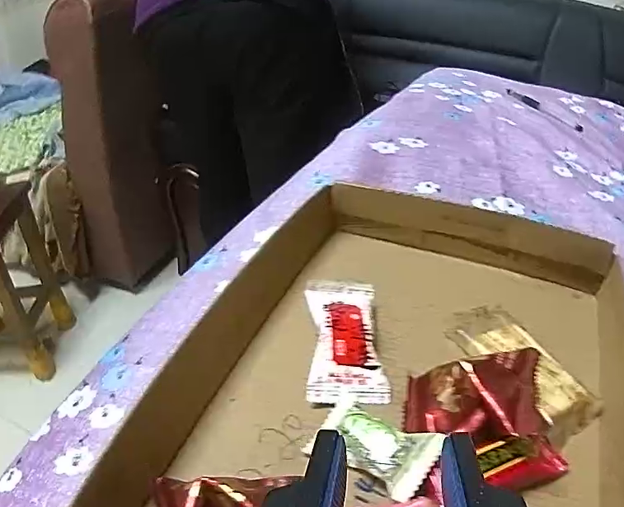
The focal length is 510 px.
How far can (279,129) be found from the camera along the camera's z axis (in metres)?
0.853

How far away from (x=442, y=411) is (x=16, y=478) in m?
0.209

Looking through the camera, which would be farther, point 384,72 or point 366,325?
point 384,72

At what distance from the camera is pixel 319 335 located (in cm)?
27.6

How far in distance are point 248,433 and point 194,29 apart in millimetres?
694

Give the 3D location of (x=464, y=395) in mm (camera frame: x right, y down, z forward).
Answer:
(64, 60, 203)

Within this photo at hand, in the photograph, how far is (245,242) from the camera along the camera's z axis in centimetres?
35.2

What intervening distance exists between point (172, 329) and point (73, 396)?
2.75 inches

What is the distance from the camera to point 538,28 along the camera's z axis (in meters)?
1.324

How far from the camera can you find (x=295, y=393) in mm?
242

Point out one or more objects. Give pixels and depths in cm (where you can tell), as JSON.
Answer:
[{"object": "shallow cardboard tray", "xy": [202, 317]}, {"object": "green-white packet", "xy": [379, 441], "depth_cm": 19.4}]

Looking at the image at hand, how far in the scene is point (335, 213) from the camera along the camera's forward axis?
1.175ft

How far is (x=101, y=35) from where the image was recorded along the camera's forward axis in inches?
42.04

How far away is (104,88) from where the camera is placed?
1.151 metres

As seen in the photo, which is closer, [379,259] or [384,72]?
[379,259]

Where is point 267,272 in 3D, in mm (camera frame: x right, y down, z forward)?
(-26, 10, 291)

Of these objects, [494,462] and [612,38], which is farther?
[612,38]

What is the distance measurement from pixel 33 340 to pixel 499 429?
4.361 feet
